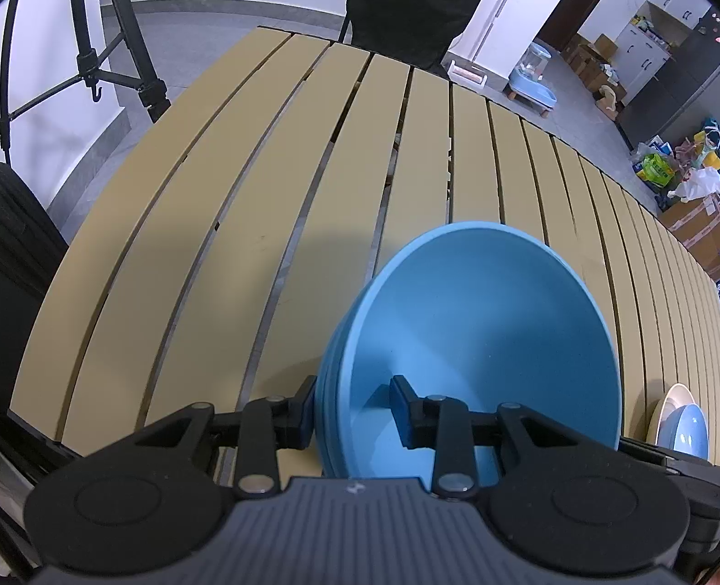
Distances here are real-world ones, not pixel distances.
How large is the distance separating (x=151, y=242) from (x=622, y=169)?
8.328ft

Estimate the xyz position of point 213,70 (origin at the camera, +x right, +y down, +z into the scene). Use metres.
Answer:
(-0.165, -0.254, 0.304)

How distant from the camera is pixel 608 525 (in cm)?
3.6

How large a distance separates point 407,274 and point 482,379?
8.1cm

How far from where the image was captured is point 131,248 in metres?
0.205

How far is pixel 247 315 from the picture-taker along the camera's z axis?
8.30 inches

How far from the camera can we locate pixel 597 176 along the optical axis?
0.436 meters

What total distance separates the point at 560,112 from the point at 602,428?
2.272m

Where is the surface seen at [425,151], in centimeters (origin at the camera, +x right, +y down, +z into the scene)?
(6.6, -14.3, 32.1)

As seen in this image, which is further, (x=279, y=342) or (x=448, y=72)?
(x=448, y=72)

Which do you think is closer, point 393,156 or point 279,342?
point 279,342

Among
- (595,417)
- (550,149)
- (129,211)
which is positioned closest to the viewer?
(595,417)

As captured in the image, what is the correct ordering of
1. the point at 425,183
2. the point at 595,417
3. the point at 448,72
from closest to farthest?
1. the point at 595,417
2. the point at 425,183
3. the point at 448,72

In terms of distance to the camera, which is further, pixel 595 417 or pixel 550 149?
pixel 550 149

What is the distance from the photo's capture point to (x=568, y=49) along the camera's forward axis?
2.526 m

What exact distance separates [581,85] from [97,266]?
3705mm

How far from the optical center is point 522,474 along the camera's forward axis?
2.19 inches

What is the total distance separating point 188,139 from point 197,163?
0.111 ft

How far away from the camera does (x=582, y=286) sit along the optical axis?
14.4 centimetres

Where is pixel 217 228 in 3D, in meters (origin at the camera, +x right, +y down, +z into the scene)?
(-0.105, -0.048, 0.235)

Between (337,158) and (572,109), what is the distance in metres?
2.437

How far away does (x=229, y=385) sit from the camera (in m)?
0.190

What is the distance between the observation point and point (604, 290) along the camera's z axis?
0.323 meters
